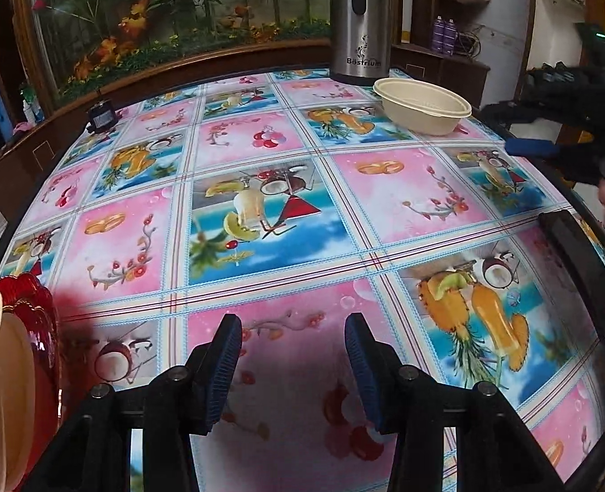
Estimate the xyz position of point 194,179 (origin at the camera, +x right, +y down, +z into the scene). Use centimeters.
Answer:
(-11.1, -6.9, 26.6)

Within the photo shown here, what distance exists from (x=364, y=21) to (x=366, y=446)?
584 mm

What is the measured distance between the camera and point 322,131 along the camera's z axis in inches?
12.85

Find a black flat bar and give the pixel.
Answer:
(582, 277)

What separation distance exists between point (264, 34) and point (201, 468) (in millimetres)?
1423

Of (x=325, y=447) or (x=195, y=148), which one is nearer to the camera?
(x=325, y=447)

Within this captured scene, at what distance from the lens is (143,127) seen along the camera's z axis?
38.8cm

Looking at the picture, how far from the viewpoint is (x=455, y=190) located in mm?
250

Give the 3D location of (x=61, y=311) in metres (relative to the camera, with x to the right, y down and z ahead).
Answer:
(-0.205, 0.056, 0.163)

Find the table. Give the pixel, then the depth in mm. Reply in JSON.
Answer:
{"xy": [261, 223], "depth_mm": 222}

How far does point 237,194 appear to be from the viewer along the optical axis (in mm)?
247

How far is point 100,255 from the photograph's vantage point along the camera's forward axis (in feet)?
0.668

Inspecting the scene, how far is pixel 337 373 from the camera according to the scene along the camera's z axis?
14.3 cm

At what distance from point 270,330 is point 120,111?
629mm

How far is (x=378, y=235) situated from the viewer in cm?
21.1

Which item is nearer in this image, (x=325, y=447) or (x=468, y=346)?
(x=325, y=447)

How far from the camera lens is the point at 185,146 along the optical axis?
0.321m

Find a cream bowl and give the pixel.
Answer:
(422, 104)

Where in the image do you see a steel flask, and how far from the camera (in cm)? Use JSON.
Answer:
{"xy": [361, 17], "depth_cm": 36.7}

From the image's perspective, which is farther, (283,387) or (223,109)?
(223,109)

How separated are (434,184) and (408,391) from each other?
9.45 inches
